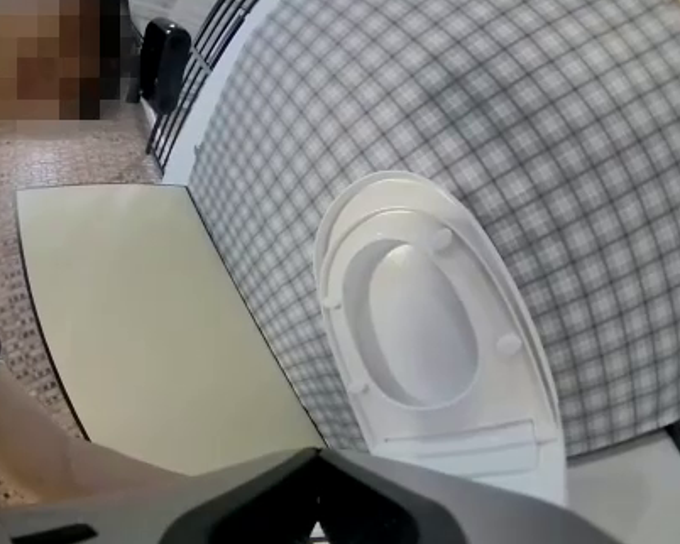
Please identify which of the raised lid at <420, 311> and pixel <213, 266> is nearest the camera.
the raised lid at <420, 311>
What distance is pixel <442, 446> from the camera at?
about 38.4 cm
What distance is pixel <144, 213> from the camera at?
about 101.7 cm
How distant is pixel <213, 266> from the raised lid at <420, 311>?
about 105.7 cm
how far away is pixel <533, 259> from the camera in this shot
about 51.7 cm
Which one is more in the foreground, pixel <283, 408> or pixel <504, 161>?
pixel <504, 161>
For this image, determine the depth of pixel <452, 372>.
about 43.3 cm
